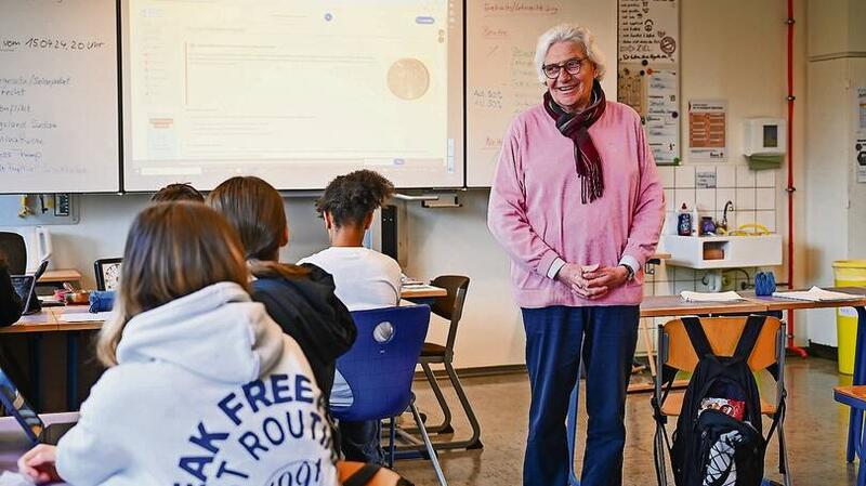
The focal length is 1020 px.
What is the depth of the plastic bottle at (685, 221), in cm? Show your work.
Edges: (685, 202), (685, 236)
Real size ~ 21.2 cm
Apparent size = 236 - 202 = 34 px
Depth = focal length * real size / apparent size = 1020 * 21.2 / 34 = 636.0 cm
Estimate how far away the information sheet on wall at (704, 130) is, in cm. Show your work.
Edges: (707, 99), (707, 161)
Real size ~ 40.2 cm
Apparent size = 161 - 99 = 62 px
Depth = focal length * real size / apparent size = 1020 * 40.2 / 62 = 661.4 cm
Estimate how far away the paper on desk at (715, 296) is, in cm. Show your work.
Edges: (680, 296), (742, 296)
Real size ~ 24.8 cm
Apparent size = 742 - 680 = 62 px
Depth = focal length * real size / apparent size = 1020 * 24.8 / 62 = 408.0 cm
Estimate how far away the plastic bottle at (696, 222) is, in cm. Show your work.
Edges: (695, 204), (694, 236)
Real size ~ 20.0 cm
Apparent size = sqrt((695 - 694)**2 + (236 - 204)**2) = 32 px
Depth = focal length * real size / apparent size = 1020 * 20.0 / 32 = 637.5 cm
